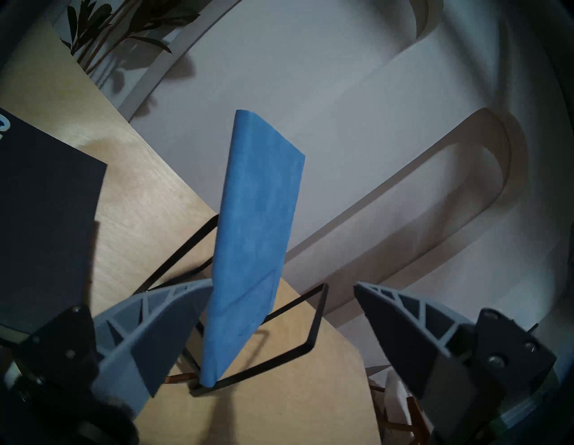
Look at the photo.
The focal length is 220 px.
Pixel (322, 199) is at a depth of 125.0 cm.
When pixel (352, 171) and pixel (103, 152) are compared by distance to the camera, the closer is pixel (103, 152).
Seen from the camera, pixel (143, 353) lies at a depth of 6.4 cm.
